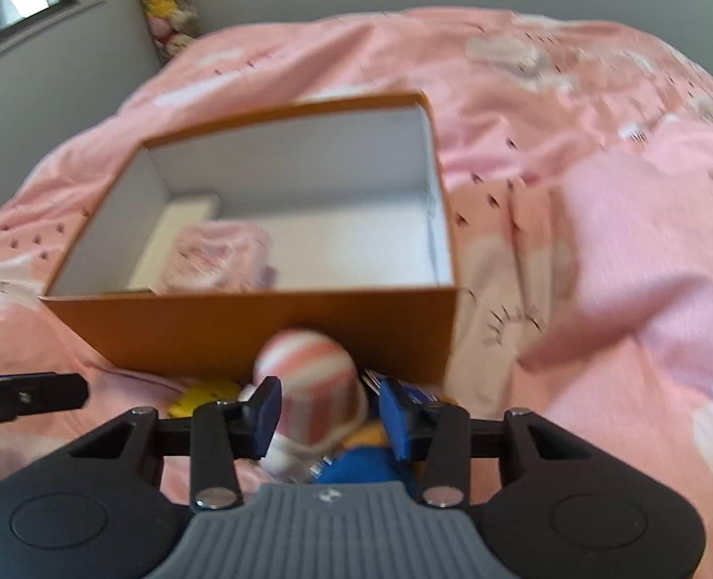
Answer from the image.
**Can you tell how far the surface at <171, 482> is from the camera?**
Around 22.5 centimetres.

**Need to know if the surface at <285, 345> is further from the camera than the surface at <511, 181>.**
No.

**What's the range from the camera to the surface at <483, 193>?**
Around 35.6 centimetres.

